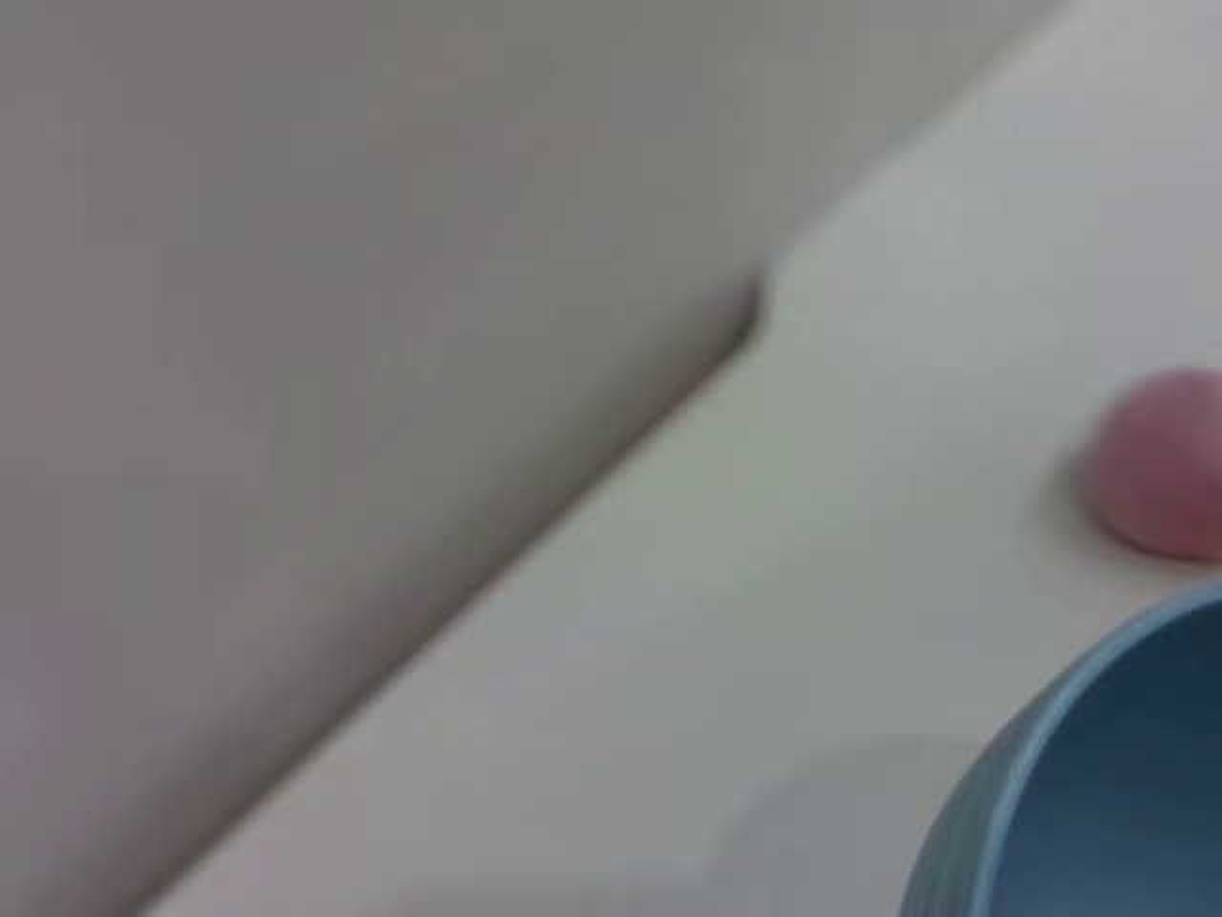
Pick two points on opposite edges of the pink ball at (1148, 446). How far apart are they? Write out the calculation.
Physical size ≈ 5.6 cm
Edge pixels: (1148, 379), (1148, 553)
Size in pixels = 553 − 379 = 174 px
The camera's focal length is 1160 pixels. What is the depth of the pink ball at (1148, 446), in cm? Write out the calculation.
Depth = focal length × physical size ÷ size in pixels = 1160 × 5.6 ÷ 174 = 37.3 cm
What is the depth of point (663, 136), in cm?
42.8
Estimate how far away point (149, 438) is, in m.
0.32
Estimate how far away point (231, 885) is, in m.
0.35
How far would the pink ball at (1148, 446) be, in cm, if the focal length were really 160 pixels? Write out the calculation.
Depth = focal length × physical size ÷ size in pixels = 160 × 5.6 ÷ 174 = 5.1 cm
